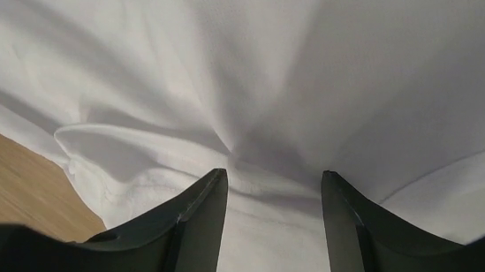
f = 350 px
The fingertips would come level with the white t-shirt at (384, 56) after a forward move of 0.8 inches.
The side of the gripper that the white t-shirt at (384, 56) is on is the right.
